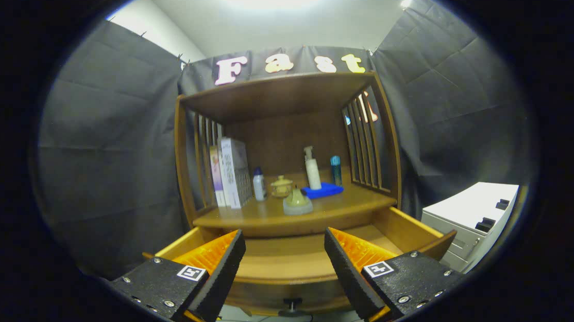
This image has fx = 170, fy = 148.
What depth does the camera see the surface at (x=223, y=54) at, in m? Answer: 1.176
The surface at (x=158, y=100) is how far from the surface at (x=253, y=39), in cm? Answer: 190.0
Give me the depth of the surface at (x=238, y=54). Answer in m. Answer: 1.189
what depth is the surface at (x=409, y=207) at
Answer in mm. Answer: 956
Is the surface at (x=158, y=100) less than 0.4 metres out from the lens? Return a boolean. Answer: False
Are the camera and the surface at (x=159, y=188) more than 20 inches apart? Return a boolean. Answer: True
